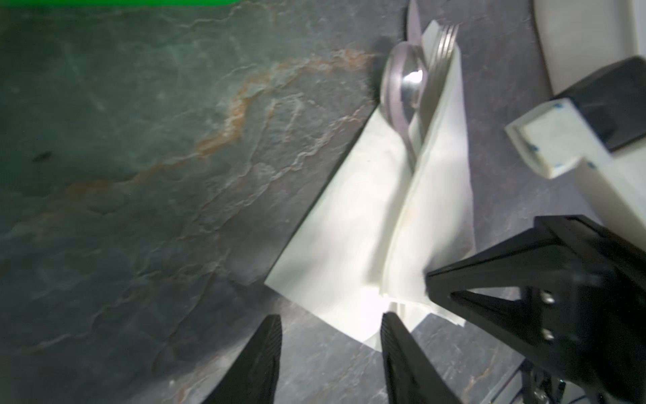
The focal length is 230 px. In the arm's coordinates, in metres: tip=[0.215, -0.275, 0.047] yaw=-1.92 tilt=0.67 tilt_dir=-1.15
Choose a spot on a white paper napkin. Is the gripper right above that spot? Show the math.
White paper napkin: pixel (349, 245)
Spot straight below the gripper: (294, 299)
Error right in the picture ≈ 0.035 m
Error up in the picture ≈ 0.024 m
Picture right, in the arm's axes = (cos(yaw), sin(yaw)) = (cos(-1.92), sin(-1.92)) = (-0.342, -0.940)
Picture up, in the arm's axes = (-sin(yaw), cos(yaw)) = (0.940, -0.342)
Move = error right × picture right + error up × picture up = 0.035 × (-0.342, -0.940) + 0.024 × (0.940, -0.342) = (0.011, -0.041) m
New position = tip + move = (0.215, -0.275) + (0.011, -0.041) = (0.226, -0.316) m
Length of the move = √(0.011² + (-0.041)²) = 0.042 m
Lined up (within 0.02 m)? 0.042 ≥ 0.02, so no
